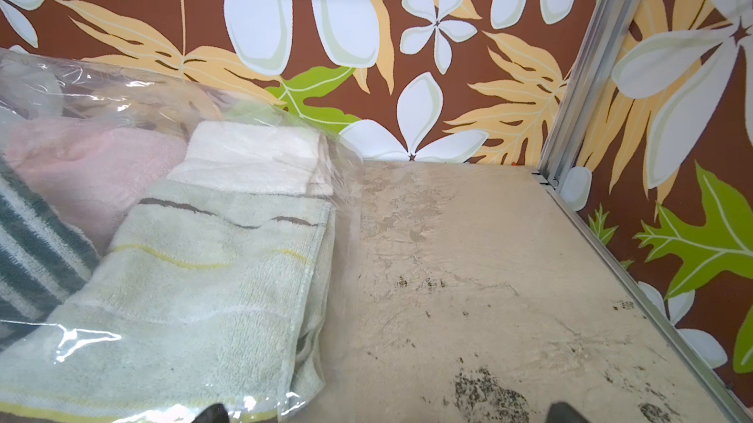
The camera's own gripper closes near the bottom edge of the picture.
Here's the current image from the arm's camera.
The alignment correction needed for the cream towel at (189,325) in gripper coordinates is 121 millimeters to the left and 44 millimeters down.
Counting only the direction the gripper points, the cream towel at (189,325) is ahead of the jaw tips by 89 millimeters.
